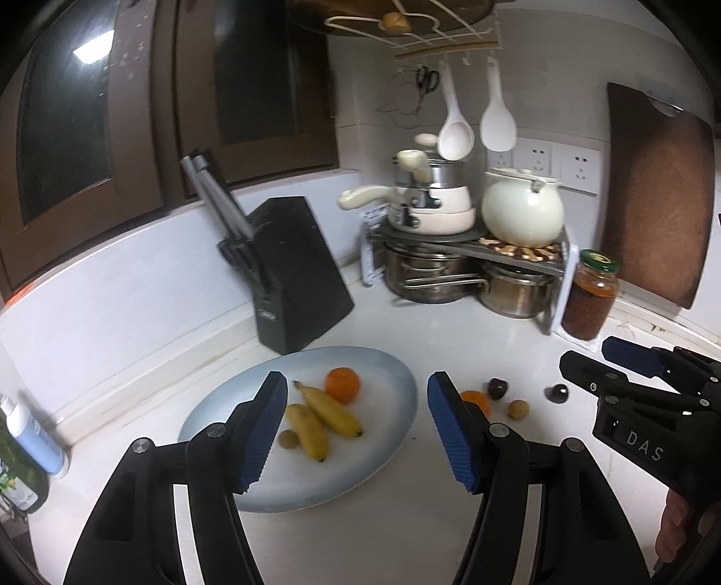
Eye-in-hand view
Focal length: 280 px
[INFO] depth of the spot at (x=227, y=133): 39.0 centimetres
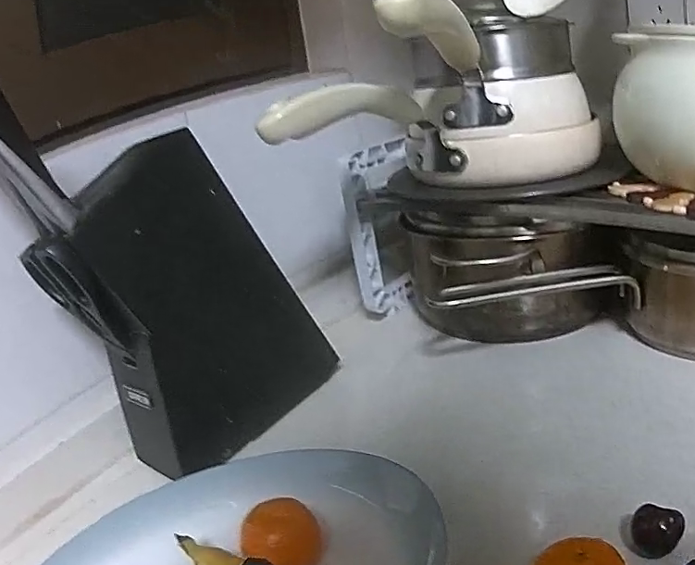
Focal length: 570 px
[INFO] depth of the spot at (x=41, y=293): 40.6 centimetres
